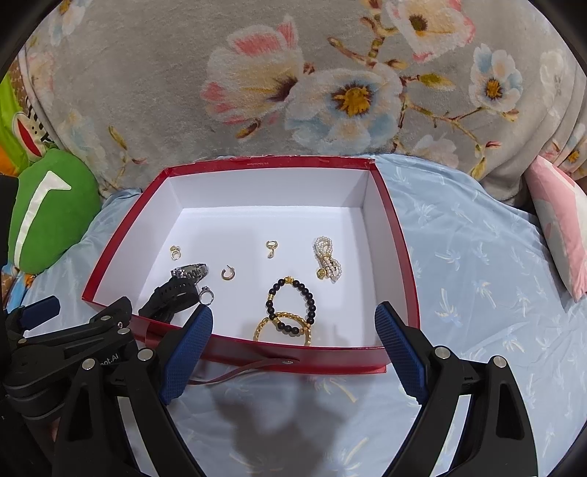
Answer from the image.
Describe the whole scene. An open box with a white inside and red edges sits on a light blue patterned sheet, with small pieces of jewelry spread out inside it. A grey floral fabric is bunched up behind it, with a green cushion on the left and a pink and white pillow on the right. Black gripper parts with blue-tipped fingers reach in from the bottom of the view.
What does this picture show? It shows a black gripper in front of an open red and white box of jewelry on a sheet-covered surface.
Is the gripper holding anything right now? No, its jaws are open and nothing is held between them.
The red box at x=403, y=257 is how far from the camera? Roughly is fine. 0.19 m
